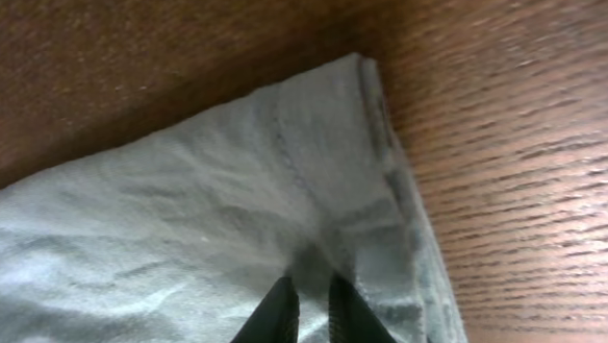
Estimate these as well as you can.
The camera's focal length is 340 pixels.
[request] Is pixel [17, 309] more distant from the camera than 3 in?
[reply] yes
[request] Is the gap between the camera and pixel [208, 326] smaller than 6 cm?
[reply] no
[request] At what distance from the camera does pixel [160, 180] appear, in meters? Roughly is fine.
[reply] 0.09 m
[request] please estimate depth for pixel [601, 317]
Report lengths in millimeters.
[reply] 80 mm
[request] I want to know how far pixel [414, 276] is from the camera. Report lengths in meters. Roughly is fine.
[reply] 0.08 m
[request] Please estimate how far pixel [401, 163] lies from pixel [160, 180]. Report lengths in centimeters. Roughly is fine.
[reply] 6 cm
